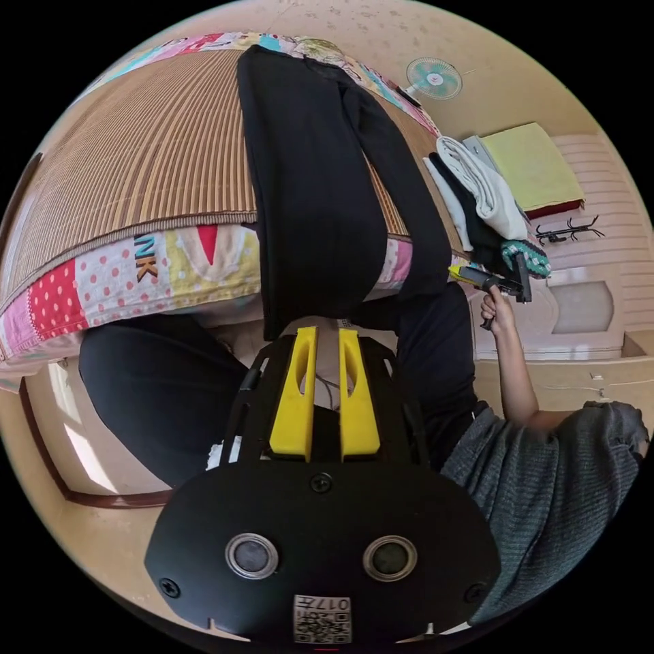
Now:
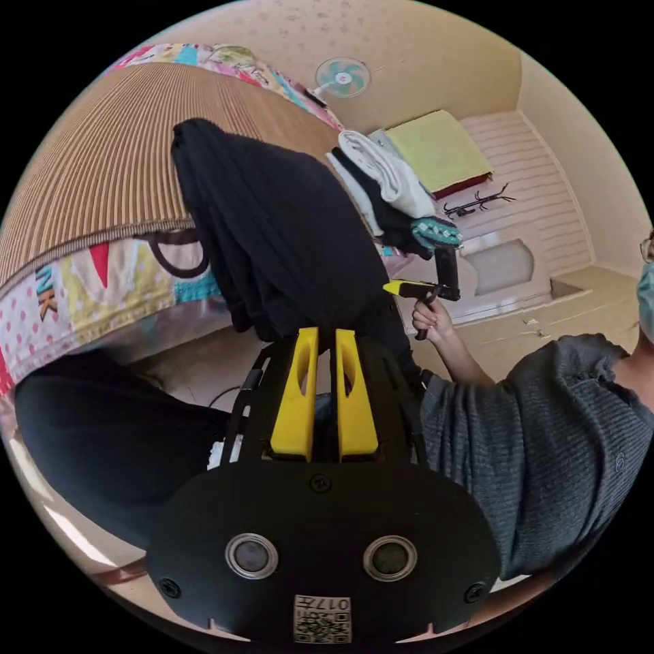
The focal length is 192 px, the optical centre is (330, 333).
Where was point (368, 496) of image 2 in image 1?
on the gripper
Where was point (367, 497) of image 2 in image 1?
on the gripper
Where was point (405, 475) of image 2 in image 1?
on the gripper
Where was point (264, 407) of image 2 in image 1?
on the gripper
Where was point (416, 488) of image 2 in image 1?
on the gripper
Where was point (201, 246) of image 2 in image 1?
moved
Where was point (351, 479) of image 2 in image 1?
on the gripper
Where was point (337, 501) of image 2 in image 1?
on the gripper
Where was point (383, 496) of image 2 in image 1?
on the gripper
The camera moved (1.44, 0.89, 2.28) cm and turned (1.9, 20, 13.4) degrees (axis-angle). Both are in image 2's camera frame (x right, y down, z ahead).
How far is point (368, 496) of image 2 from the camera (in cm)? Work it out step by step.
In image 1: it moves with the camera, so can't triangulate
Estimated depth ≈ 4.2 cm
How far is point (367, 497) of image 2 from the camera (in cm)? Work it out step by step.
In image 1: it moves with the camera, so can't triangulate
Estimated depth ≈ 4.2 cm
